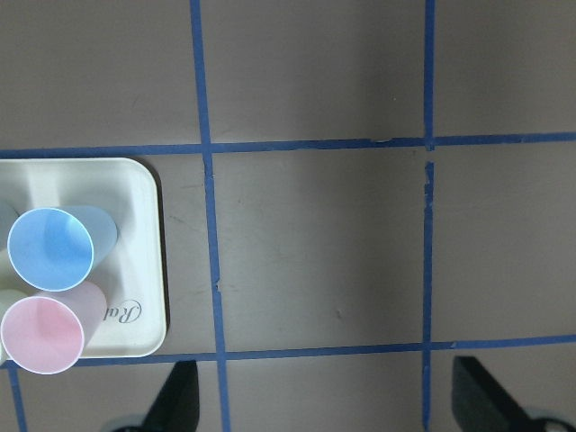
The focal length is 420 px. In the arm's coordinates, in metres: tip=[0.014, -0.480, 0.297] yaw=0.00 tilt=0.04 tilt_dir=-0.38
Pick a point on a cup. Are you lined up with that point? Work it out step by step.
Cup: at (57, 243)
Where the gripper would land: (293, 234)
Error right in the image ~ -0.248 m
Error up in the image ~ 0.002 m
Image right, in the arm's axes = (cos(yaw), sin(yaw)) = (cos(0.00), sin(0.00)) = (1.000, 0.000)
Image up, in the arm's axes = (-sin(yaw), cos(yaw)) = (0.000, 1.000)
Move = error right * image right + error up * image up = -0.248 * (1.000, 0.000) + 0.002 * (0.000, 1.000) = (-0.248, 0.002) m
New position = tip + move = (0.014, -0.480) + (-0.248, 0.002) = (-0.234, -0.478) m
Distance to move = sqrt((-0.248)**2 + 0.002**2) = 0.248 m
Lined up (within 0.02 m)? 0.248 >= 0.02, so no
